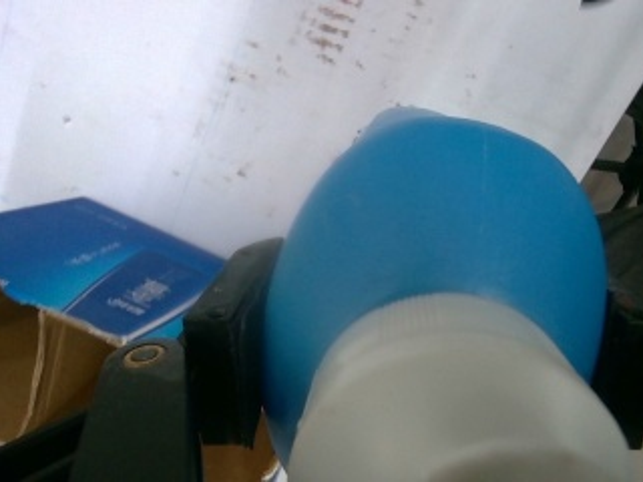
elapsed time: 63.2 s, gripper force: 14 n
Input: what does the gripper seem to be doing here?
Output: it's holding a blue bottle with a white cap, next to an open box.
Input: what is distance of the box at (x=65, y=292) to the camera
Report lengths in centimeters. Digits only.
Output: 27.0
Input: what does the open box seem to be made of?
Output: cardboard
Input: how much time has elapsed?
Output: 63.2 s
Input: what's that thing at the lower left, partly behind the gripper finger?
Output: an open blue and brown box
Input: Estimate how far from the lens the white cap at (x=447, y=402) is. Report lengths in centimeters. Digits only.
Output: 4.8
